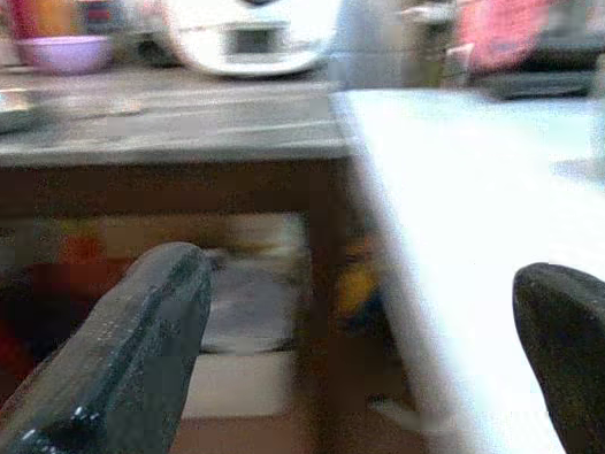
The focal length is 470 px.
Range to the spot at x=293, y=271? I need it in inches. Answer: about 43.3 in
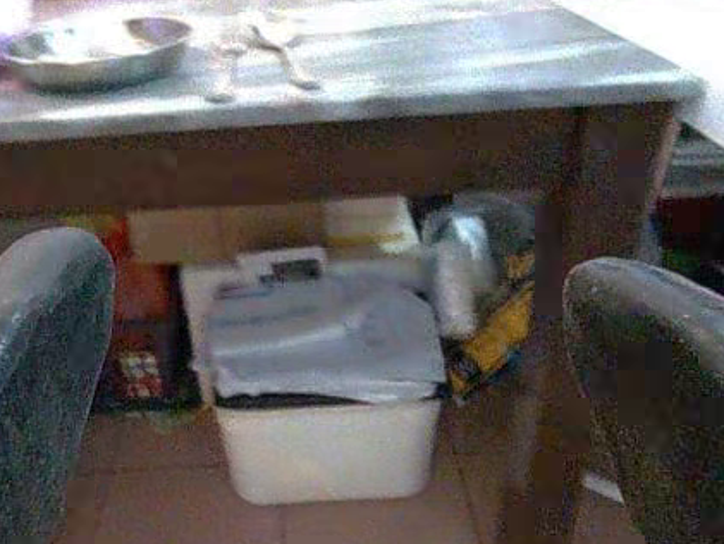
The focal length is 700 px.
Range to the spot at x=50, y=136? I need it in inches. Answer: about 18.8 in
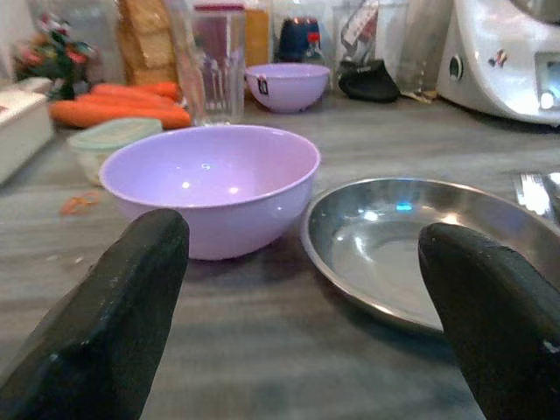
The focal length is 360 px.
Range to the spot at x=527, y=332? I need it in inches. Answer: about 2.4 in
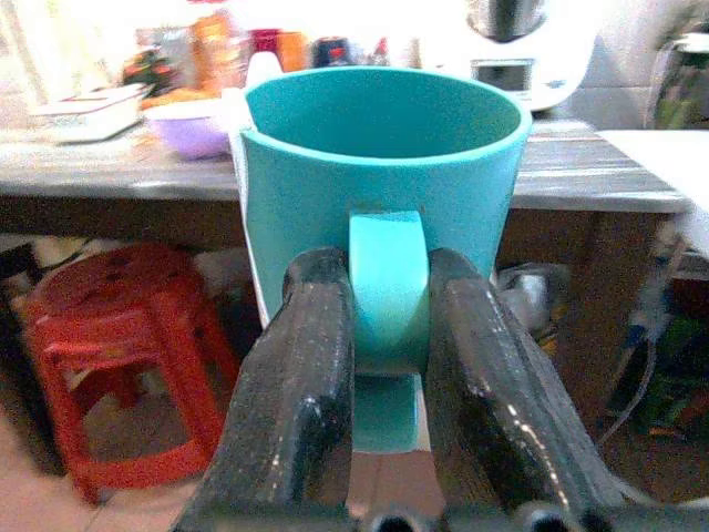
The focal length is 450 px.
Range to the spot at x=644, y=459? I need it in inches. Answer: about 37.2 in
